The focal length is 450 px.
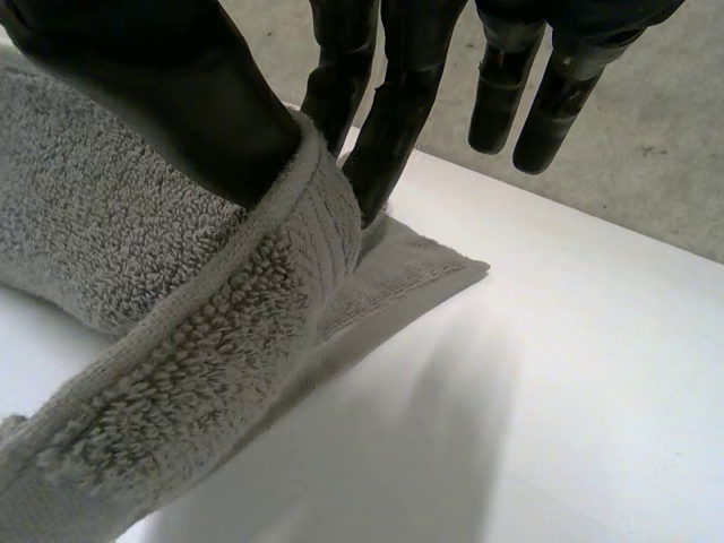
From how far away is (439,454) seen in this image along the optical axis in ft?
0.822

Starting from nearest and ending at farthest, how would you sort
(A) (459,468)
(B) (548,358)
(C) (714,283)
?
1. (A) (459,468)
2. (B) (548,358)
3. (C) (714,283)

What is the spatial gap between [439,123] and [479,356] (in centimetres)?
48.2

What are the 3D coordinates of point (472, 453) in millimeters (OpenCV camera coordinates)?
(66, 106, 255)

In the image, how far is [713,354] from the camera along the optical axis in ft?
1.258

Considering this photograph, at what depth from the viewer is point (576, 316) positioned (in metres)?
0.387

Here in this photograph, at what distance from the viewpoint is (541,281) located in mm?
425

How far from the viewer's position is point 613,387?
320 millimetres

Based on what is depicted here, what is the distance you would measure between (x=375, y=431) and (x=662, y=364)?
0.836ft

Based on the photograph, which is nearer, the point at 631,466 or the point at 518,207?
the point at 631,466

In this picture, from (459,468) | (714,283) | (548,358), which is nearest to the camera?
(459,468)

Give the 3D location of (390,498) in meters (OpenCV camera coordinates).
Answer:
(0.017, 0.117, 0.225)

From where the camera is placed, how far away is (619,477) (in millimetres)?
260

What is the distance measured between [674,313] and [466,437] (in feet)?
0.985

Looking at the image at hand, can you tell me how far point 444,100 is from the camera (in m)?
0.684

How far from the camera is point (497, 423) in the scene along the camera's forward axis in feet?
0.902

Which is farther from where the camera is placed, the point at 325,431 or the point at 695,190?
the point at 695,190

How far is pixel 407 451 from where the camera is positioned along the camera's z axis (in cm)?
24.8

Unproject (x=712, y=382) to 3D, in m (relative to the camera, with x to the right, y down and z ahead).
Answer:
(0.280, 0.091, 0.349)

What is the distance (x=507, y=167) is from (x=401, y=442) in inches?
21.08

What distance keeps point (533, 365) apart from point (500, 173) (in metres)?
0.432

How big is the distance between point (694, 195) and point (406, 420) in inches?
22.14

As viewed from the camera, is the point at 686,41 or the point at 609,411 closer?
the point at 609,411
